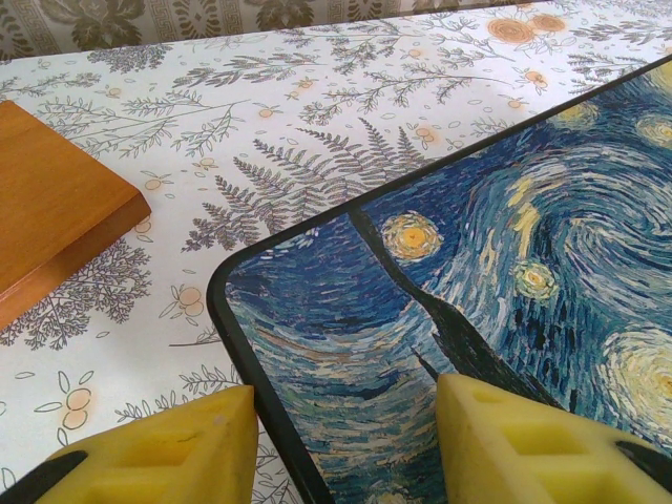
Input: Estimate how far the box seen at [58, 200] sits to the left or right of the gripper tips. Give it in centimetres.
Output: 14.6 cm left
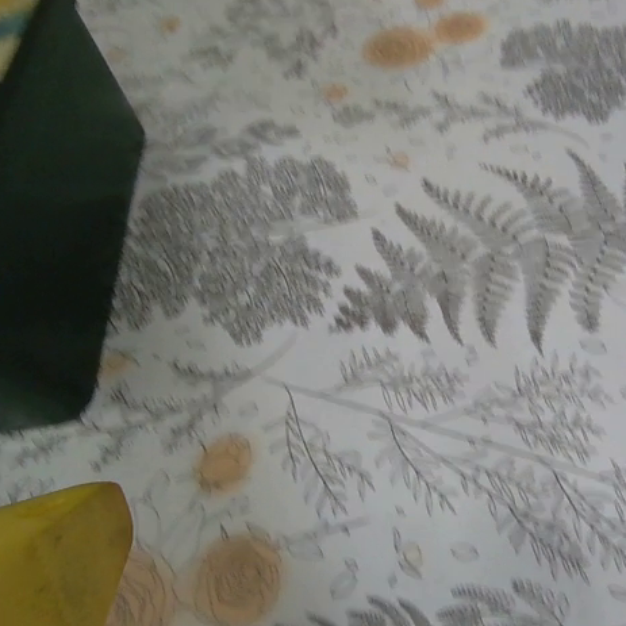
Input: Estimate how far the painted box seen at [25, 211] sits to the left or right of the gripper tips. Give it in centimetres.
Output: 12.4 cm left
